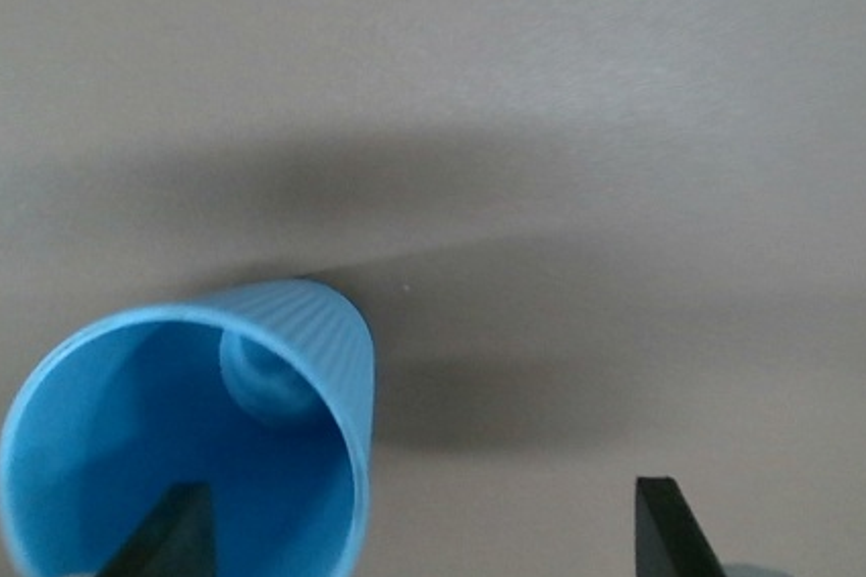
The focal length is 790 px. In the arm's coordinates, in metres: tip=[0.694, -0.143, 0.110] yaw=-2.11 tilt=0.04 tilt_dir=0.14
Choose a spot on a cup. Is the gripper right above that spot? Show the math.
Cup: at (237, 392)
Where the gripper would land: (451, 356)
Error right in the image ≈ -0.074 m
Error up in the image ≈ -0.012 m
Image right, in the arm's axes = (cos(yaw), sin(yaw)) = (cos(-2.11), sin(-2.11)) = (-0.513, -0.858)
Image up, in the arm's axes = (-sin(yaw), cos(yaw)) = (0.858, -0.513)
Move = error right · image right + error up · image up = -0.074 · (-0.513, -0.858) + (-0.012) · (0.858, -0.513) = (0.028, 0.070) m
Goal = tip + move = (0.694, -0.143) + (0.028, 0.070) = (0.722, -0.073) m
Distance to move = √(0.028² + 0.070²) = 0.075 m
Lined up (within 0.02 m)? 0.075 ≥ 0.02, so no
